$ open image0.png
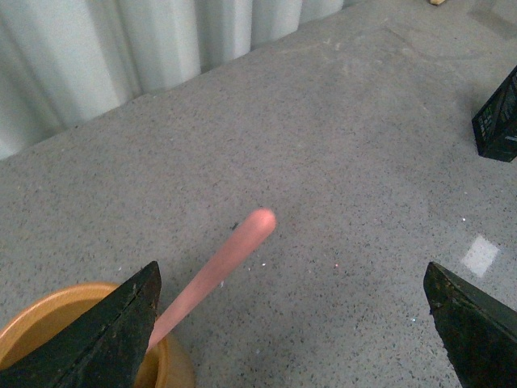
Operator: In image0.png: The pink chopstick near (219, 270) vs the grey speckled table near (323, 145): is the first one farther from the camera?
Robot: No
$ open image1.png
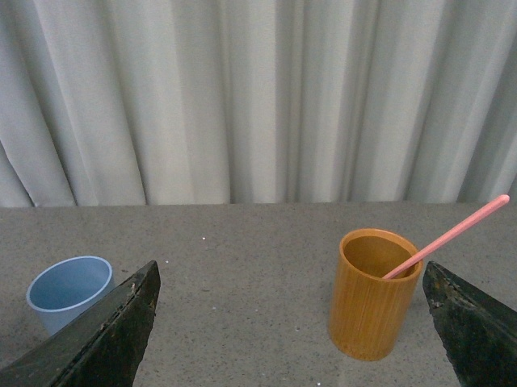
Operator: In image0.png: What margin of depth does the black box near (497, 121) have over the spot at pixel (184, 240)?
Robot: 3.2 inches
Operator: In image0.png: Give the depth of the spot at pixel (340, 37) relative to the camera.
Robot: 22.5 inches
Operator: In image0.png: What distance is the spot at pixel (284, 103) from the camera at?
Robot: 17.8 inches
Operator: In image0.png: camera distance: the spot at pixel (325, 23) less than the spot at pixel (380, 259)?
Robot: No
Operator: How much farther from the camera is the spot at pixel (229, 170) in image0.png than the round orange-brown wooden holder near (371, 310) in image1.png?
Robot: 2.0 inches
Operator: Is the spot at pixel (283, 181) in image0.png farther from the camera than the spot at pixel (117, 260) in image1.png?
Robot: No
